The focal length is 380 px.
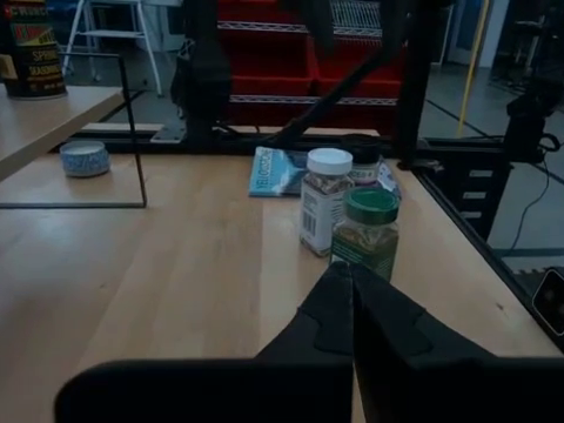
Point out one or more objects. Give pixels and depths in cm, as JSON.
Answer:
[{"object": "white-lidded jar", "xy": [324, 201], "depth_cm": 37.7}]

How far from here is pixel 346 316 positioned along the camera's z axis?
0.234ft

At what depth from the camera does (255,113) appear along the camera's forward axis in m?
1.973

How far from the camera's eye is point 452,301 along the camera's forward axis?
13.54 inches

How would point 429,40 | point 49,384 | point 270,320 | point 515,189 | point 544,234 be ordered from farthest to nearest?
point 515,189 → point 544,234 → point 429,40 → point 270,320 → point 49,384

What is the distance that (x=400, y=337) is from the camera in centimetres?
6.3

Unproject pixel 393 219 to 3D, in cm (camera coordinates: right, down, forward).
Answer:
(8.5, 0.6, 28.3)

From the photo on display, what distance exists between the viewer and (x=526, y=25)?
15.031 ft

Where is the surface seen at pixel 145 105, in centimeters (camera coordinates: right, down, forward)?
(-118.7, -93.0, 345.2)

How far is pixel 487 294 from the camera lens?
13.86 inches

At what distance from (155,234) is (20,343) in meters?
0.168

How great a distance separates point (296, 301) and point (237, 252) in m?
0.099

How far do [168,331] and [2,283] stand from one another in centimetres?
17.2

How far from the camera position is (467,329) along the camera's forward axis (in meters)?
0.312

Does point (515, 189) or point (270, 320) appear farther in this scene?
point (515, 189)

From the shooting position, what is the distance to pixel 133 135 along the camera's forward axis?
45.9 cm

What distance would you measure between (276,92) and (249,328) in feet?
5.859

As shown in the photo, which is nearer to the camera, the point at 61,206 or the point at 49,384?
the point at 49,384
